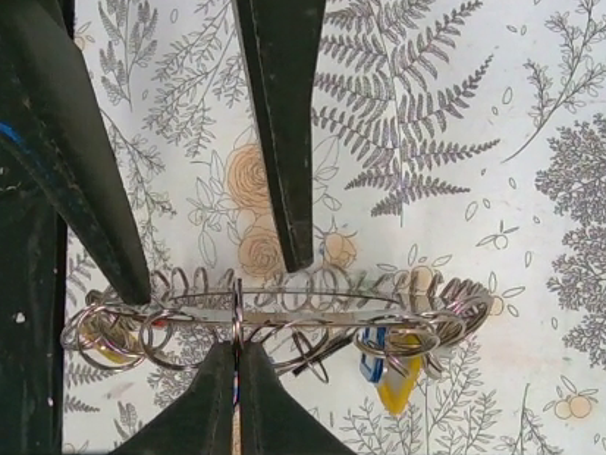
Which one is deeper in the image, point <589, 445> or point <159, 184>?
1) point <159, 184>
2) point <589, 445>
1) point <159, 184>
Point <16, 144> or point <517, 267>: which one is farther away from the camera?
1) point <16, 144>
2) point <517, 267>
2) point <517, 267>
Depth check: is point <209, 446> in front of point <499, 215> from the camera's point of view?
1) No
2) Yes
2) Yes
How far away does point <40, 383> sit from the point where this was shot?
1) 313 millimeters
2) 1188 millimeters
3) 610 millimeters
1) 313 millimeters
